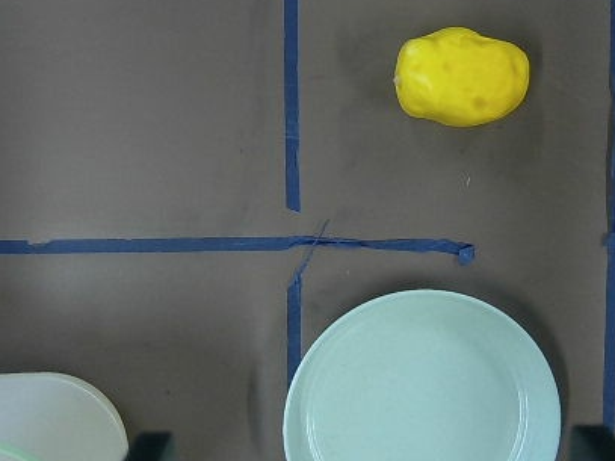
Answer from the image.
Judging from the image, how far is the spot at pixel 182,109 from the spot at pixel 361,159 (centimeters)?
13.4 cm
Judging from the image, how far is the spot at pixel 402,219 from the spot at pixel 115,455 (centimeters)?
25.4 cm
Judging from the image, how far is the spot at pixel 192,437 from the spot at pixel 27,384 (centimeters)?
12.6 cm
What depth does the camera see the spot at pixel 183,260 at (centimeters)?
51.1 cm
I want to know how far the spot at pixel 182,109 is from the camera. I need it in centimeters.
49.7 cm
How far is the spot at pixel 27,384 from where the picture was taken (centimeters)?
47.0 cm
